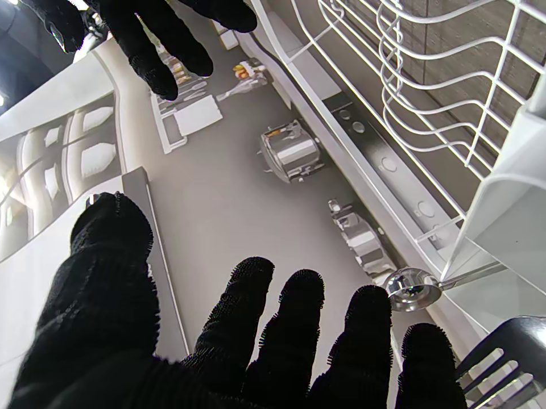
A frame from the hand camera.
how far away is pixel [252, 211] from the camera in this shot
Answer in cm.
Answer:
That's 53.5 centimetres.
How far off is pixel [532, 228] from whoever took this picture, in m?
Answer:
It's about 0.124 metres away.
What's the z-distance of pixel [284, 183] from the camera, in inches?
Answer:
Depth: 21.6 inches.
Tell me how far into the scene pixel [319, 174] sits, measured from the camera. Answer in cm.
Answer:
That's 54.6 centimetres.
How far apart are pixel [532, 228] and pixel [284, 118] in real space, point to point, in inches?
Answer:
My estimate is 21.3 inches.
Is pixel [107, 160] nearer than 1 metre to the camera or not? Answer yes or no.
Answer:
Yes.
